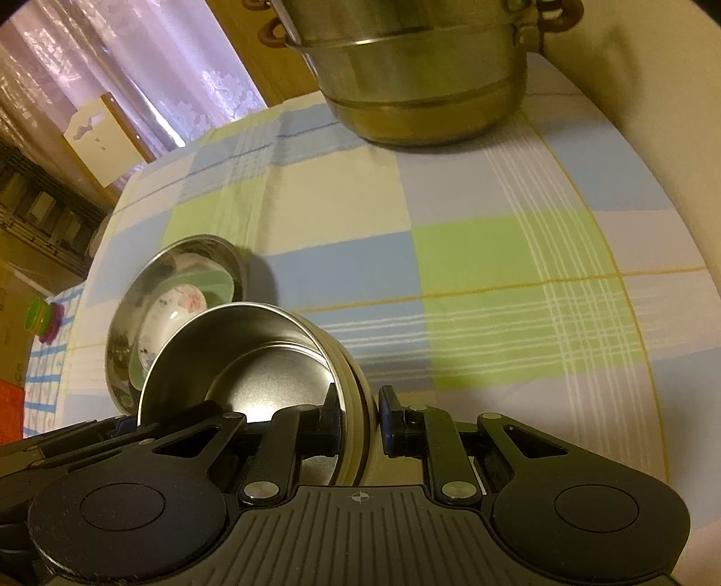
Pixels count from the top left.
Operator: I want to know how far point column 213, row 272 is from the camera.
Robot: roughly 13.5 inches
Operator: I want to know how far point column 476, row 332 is from the camera.
Robot: roughly 9.6 inches
Operator: I want to know how far point column 347, row 422 is from the camera.
Robot: roughly 4.3 inches
Operator: I want to know how far point column 480, row 112 is from the camera.
Robot: roughly 11.2 inches
Operator: I want to know how far point column 603, row 164 is from the camera.
Robot: roughly 10.6 inches
